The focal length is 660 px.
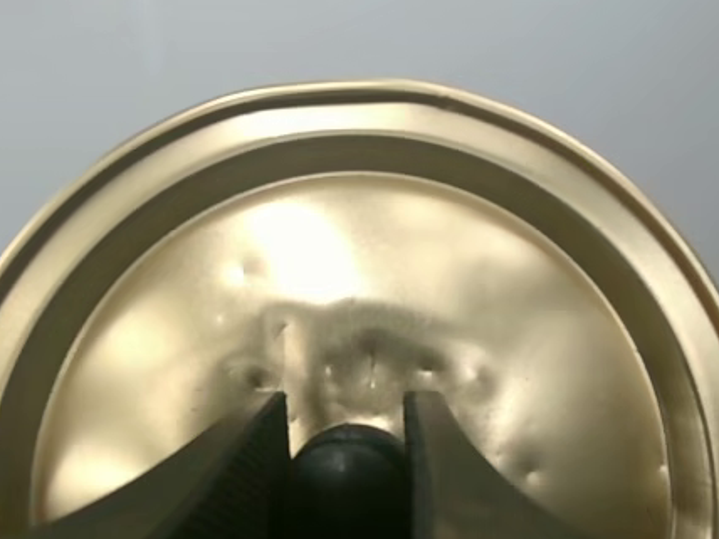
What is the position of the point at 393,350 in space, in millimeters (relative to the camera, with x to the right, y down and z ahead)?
(8, 18, 144)

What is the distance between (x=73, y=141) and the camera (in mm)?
428

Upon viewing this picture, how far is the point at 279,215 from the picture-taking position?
152 millimetres

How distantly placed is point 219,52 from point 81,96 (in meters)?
0.090

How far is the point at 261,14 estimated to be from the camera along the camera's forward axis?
1.396 ft

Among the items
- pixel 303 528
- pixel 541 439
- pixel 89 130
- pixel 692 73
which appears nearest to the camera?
pixel 303 528

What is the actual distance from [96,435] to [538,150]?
115 millimetres

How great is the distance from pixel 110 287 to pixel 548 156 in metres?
0.102

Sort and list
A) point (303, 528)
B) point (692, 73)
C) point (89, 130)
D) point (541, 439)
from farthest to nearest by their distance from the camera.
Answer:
point (692, 73), point (89, 130), point (541, 439), point (303, 528)

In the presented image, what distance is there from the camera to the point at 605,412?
0.450ft

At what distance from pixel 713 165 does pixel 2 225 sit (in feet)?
1.667

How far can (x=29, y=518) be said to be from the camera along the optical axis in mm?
146

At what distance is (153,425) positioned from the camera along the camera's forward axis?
0.483ft

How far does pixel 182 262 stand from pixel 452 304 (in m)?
0.062

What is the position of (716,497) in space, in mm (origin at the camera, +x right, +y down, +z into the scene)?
(72, 46, 127)

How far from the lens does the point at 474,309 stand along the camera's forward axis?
0.144 metres

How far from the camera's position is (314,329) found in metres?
0.147

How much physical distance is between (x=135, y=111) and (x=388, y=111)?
1.076 feet

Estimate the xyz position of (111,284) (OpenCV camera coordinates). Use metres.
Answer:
(-0.056, 0.003, 0.153)

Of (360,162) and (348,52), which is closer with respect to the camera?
(360,162)

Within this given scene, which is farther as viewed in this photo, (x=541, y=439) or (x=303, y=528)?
(x=541, y=439)

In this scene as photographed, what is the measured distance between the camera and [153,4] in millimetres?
416
